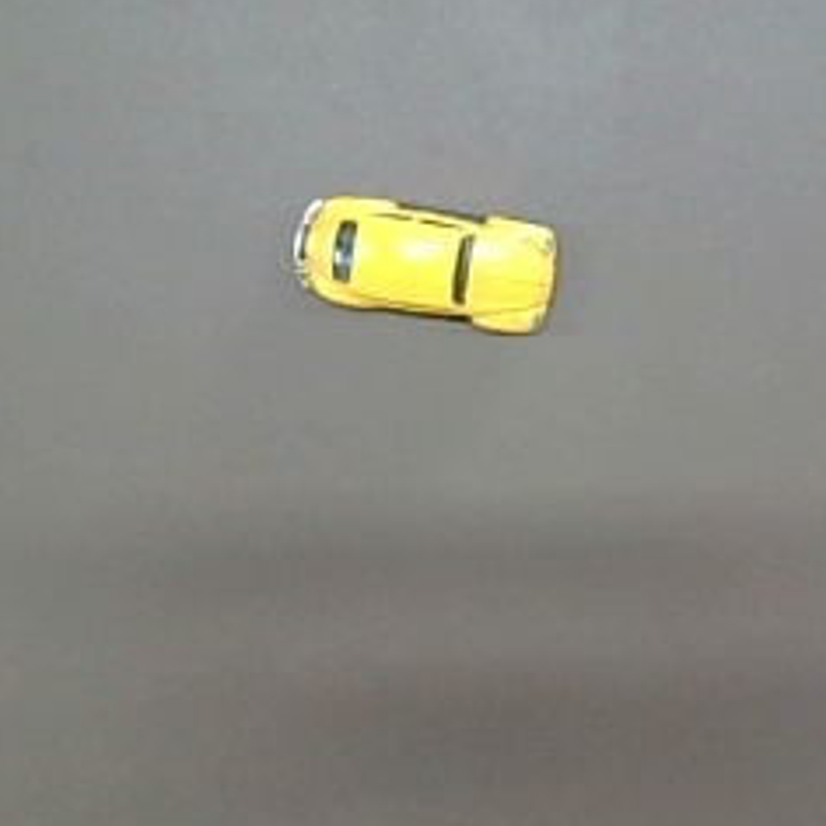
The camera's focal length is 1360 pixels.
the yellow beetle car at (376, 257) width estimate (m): 0.044
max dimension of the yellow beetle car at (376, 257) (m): 0.111
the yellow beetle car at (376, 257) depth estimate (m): 0.562
